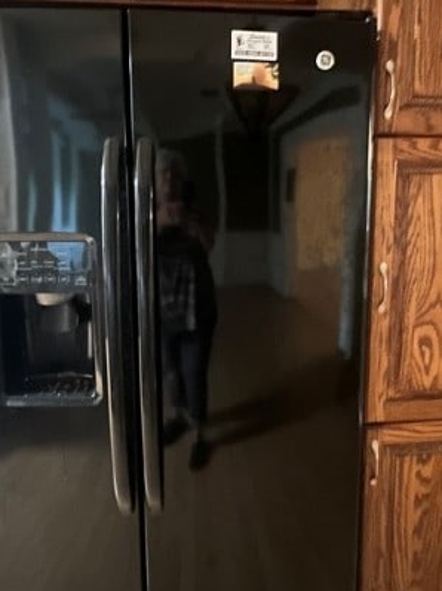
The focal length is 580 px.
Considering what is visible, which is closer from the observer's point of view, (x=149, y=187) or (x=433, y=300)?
(x=149, y=187)

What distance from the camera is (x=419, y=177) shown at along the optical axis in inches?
54.2

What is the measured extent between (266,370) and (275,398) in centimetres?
7

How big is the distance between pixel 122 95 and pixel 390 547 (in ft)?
4.35

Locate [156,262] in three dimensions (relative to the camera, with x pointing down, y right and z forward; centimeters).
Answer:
(-7, -14, 123)

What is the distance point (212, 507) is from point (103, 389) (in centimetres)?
39

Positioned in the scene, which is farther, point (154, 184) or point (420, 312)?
point (420, 312)

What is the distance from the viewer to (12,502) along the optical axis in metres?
1.37

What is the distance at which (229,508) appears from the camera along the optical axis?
1422 mm

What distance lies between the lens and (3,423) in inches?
52.2

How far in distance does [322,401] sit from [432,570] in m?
0.65

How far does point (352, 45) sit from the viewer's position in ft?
3.97

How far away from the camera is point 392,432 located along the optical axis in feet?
4.96

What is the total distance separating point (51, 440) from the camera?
134cm

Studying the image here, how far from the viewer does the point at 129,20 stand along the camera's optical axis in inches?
44.4

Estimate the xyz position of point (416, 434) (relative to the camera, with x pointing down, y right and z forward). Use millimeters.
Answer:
(354, 505, 1525)

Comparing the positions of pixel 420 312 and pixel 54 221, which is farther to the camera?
pixel 420 312

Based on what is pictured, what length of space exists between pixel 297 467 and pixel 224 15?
103 cm

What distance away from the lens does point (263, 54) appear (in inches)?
46.2

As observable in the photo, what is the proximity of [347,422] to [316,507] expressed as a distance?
0.23 metres

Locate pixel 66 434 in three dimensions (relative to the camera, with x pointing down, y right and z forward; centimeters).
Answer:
(31, -35, 134)
